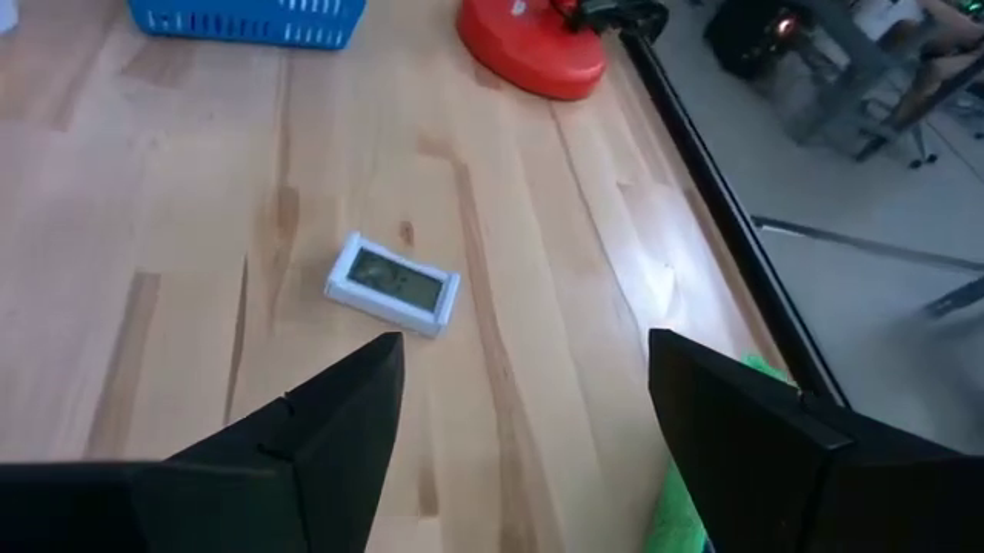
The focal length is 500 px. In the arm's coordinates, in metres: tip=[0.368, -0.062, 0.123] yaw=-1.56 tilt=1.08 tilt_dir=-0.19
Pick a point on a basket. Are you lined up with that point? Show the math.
Basket: pixel (309, 23)
Going straight down, the gripper lands at: (401, 511)
Offset right in the picture ≈ -0.102 m
Offset up in the picture ≈ 0.282 m
Picture right, in the arm's axes = (cos(yaw), sin(yaw)) = (cos(-1.56), sin(-1.56)) = (0.011, -1.000)
Picture up, in the arm's axes = (-sin(yaw), cos(yaw)) = (1.000, 0.011)
Move = offset right × picture right + offset up × picture up = -0.102 × (0.011, -1.000) + 0.282 × (1.000, 0.011) = (0.281, 0.105) m
New position = tip + move = (0.368, -0.062) + (0.281, 0.105) = (0.649, 0.043) m
Length of the move = √(0.281² + 0.105²) = 0.300 m
Lined up (within 0.02 m)? 0.300 ≥ 0.02, so no
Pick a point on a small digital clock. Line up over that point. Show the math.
Small digital clock: pixel (385, 284)
Going straight down, the gripper lands at: (401, 511)
Offset right in the picture ≈ -0.023 m
Offset up in the picture ≈ 0.100 m
Picture right, in the arm's axes = (cos(yaw), sin(yaw)) = (cos(-1.56), sin(-1.56)) = (0.011, -1.000)
Picture up, in the arm's axes = (-sin(yaw), cos(yaw)) = (1.000, 0.011)
Move = offset right × picture right + offset up × picture up = -0.023 × (0.011, -1.000) + 0.100 × (1.000, 0.011) = (0.100, 0.024) m
New position = tip + move = (0.368, -0.062) + (0.100, 0.024) = (0.468, -0.038) m
Length of the move = √(0.100² + 0.024²) = 0.103 m
Lined up already (within 0.02 m)? 0.103 ≥ 0.02, so no
